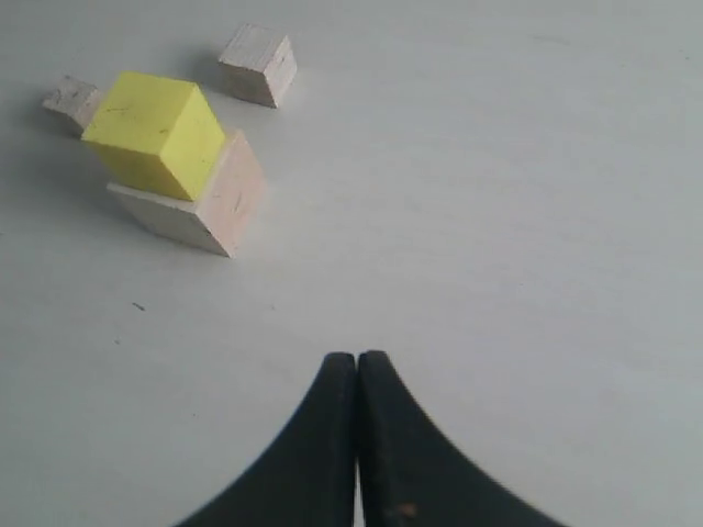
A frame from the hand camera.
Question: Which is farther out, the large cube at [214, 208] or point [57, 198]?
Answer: point [57, 198]

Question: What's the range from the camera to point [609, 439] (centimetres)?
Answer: 36.5

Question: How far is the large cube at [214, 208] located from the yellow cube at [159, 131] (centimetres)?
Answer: 8.0

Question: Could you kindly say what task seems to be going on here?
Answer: Stacking blocks, it seems.

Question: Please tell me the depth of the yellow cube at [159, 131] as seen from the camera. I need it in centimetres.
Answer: 35.3

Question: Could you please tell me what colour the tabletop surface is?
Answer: The surface is a pale grey or off-white colour.

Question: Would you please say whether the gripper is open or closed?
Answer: It looks closed.

